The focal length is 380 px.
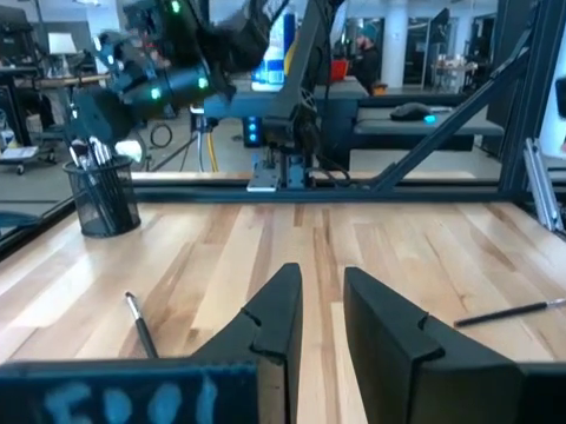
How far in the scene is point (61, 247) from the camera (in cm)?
50.5

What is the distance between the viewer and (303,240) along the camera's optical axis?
19.93 inches

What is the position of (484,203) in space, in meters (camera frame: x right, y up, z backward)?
(0.331, 0.014, -0.617)

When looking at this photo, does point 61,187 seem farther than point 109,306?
Yes

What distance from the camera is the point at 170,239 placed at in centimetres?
52.0

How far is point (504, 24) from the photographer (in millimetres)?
3326

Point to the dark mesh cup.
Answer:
(105, 203)

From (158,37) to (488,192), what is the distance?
1.752ft

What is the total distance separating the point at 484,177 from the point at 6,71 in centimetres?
420.9

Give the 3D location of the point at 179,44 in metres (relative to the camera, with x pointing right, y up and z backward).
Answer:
(-0.113, 0.184, -0.420)

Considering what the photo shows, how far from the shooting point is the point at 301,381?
287mm

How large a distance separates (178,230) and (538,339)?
0.442m

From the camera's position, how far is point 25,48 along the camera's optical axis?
3645 mm

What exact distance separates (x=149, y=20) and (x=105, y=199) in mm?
244

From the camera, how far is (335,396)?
273mm

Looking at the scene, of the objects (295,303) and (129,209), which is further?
(129,209)

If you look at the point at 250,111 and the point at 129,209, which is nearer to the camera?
the point at 129,209

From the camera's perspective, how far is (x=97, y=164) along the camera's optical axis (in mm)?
525
